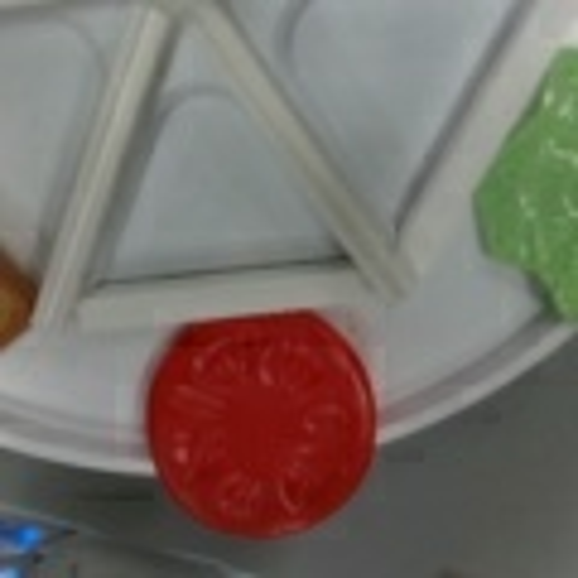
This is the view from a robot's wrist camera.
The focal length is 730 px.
As the crow flies, the red disc at (257, 421) to point (74, 358) is 0.055 meters.
The distance separating point (349, 180) and point (339, 180) is roughly 0.012 meters.
Point (257, 517) lies at roughly 0.209 meters from the camera.
The depth at the red disc at (257, 421) is 0.204 meters.
